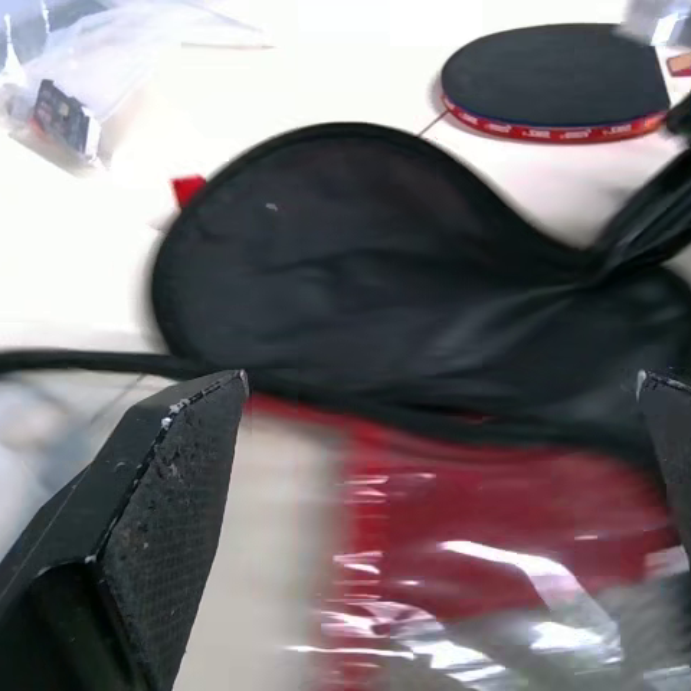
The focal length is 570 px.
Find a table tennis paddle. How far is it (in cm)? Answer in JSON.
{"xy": [557, 82], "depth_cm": 37.2}
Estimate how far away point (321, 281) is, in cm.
27.4
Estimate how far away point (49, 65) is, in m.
0.405
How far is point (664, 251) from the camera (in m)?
0.246
